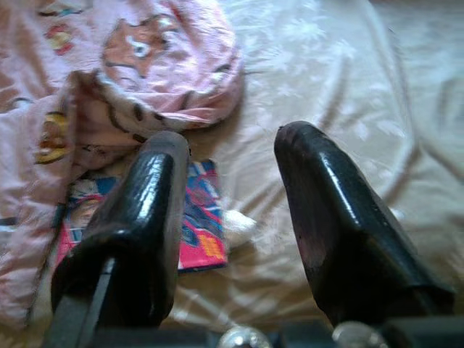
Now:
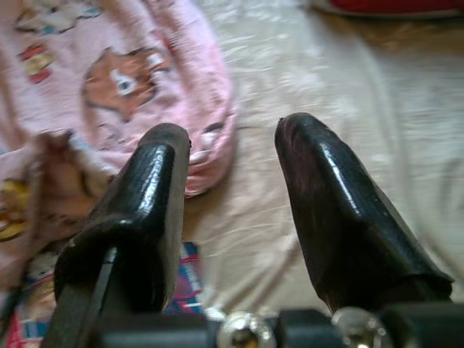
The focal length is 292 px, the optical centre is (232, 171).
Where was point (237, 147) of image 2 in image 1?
[245, 89]
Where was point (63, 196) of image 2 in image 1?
[95, 129]
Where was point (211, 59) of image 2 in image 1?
[215, 18]
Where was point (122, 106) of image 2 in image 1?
[138, 65]
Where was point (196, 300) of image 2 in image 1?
[215, 204]
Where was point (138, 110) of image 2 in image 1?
[153, 64]
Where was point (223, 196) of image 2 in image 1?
[234, 128]
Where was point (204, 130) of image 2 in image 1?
[213, 71]
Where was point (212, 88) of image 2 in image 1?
[218, 39]
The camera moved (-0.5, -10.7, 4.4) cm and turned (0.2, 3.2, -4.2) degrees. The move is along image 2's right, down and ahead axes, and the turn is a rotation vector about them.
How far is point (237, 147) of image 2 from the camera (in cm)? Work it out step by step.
Match in image 1: (245, 89)
Lens distortion: small
With the camera's turn undone = (245, 89) rotated by (-0.2, -3.2, 4.2) degrees = (235, 91)
Parallax in y = 91 - 147 = -56 px
Pixels from centre = 91 - 171 = -80 px
Depth = (focal length * move down - pixels from centre * move ahead) / parallax = (292 * (-10.7) - (-80) * 4.4) / (-56) = (-3124.4 - (-352)) / (-56) = -2772.4 / (-56) = 49.5 cm
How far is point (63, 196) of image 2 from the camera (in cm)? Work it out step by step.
Match in image 1: (95, 129)
Lens distortion: small
With the camera's turn undone = (95, 129) rotated by (-0.2, -3.2, 4.2) degrees = (78, 118)
Parallax in y = 118 - 196 = -78 px
Pixels from centre = 118 - 171 = -53 px
Depth = (focal length * move down - pixels from centre * move ahead) / parallax = (292 * (-10.7) - (-53) * 4.4) / (-78) = (-3124.4 - (-233.2)) / (-78) = -2891.2 / (-78) = 37.1 cm
